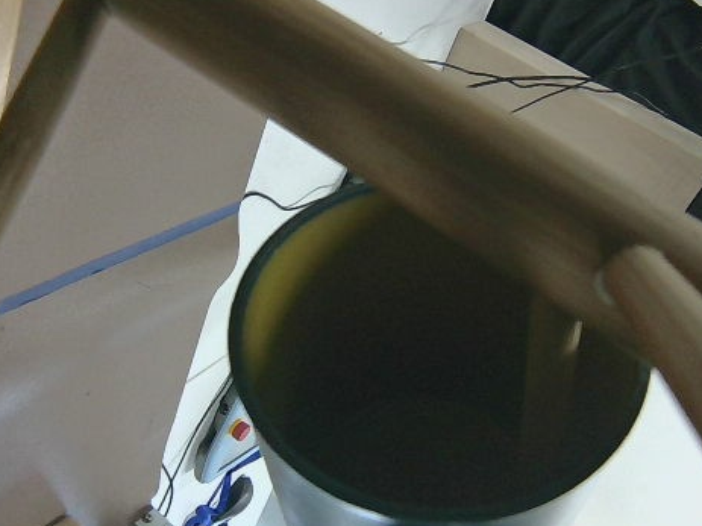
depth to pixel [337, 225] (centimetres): 15
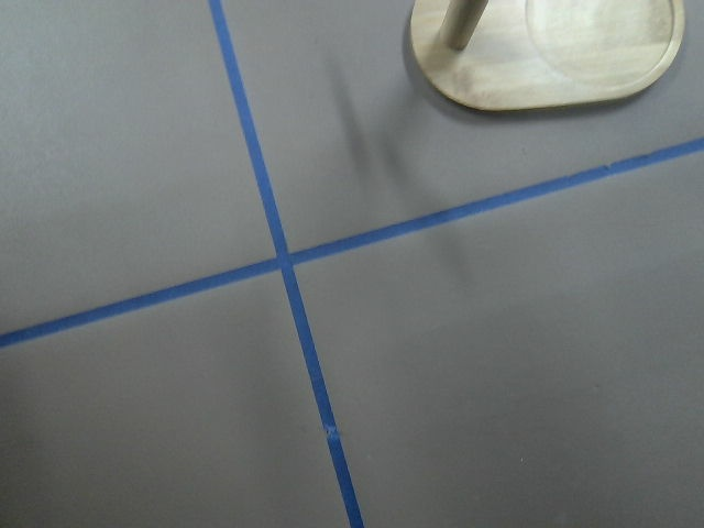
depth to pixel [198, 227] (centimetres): 40
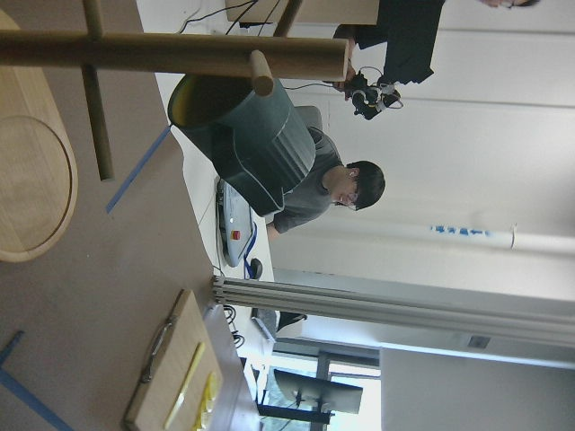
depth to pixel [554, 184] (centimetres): 277
